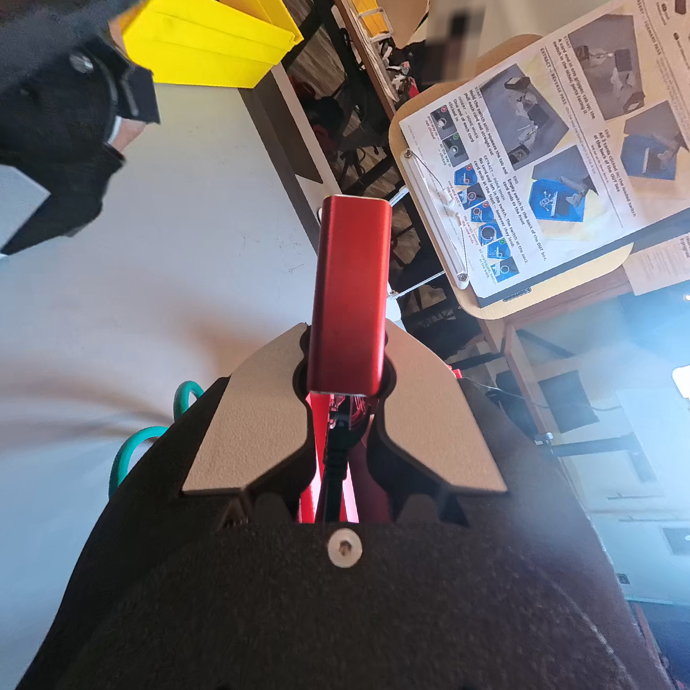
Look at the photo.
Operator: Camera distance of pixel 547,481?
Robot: About 6.4 centimeters.
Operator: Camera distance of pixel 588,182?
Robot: About 38.7 centimeters.
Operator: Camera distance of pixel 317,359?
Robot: About 8.7 centimeters.
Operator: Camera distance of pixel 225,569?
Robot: About 4.7 centimeters.
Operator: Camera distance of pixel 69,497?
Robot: About 15.6 centimeters.
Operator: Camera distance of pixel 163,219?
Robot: About 25.8 centimeters.
